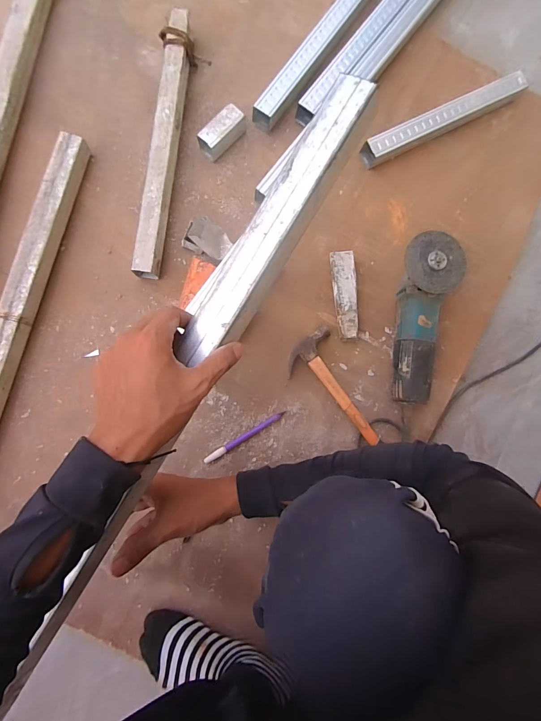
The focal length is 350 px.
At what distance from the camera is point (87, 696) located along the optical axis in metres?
0.519

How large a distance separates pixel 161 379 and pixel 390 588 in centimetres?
19.6

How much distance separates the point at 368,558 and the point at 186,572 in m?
0.463

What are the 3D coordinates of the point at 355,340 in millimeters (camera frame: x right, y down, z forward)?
(146, -35, 611)

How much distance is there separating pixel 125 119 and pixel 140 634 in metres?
0.848

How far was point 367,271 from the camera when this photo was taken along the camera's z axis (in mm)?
634

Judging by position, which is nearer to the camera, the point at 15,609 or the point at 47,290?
the point at 15,609

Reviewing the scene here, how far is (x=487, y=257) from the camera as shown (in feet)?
2.102

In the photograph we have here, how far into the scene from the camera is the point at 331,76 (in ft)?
2.047

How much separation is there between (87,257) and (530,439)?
2.737 ft

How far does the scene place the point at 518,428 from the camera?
2.099ft

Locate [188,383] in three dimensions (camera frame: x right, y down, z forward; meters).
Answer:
(-0.064, 0.018, 0.278)

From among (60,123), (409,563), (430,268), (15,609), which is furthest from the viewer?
(60,123)

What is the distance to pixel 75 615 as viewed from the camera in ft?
1.761

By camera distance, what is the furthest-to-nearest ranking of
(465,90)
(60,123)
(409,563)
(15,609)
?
(465,90), (60,123), (15,609), (409,563)

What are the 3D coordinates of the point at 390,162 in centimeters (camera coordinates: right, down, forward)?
(22.2, -36.6, 65.5)

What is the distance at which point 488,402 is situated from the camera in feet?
2.109

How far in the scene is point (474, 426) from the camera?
635 mm

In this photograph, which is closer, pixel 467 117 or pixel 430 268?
pixel 430 268

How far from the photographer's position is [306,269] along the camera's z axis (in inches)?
24.18

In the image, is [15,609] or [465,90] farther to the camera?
[465,90]

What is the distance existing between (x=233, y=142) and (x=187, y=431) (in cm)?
51.1

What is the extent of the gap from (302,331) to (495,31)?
77.9cm
